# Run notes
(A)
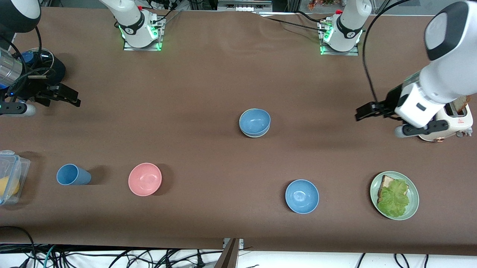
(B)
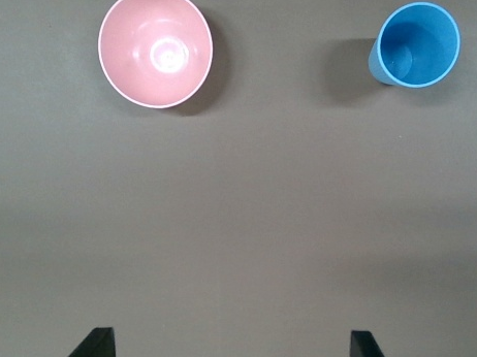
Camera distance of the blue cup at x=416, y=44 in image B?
47.1 centimeters
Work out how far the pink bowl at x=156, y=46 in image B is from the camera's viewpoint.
51.9 centimeters
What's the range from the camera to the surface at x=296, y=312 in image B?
55.4 centimeters
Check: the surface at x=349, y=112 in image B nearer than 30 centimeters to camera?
nope
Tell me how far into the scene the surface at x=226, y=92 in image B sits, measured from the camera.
52.4 centimeters
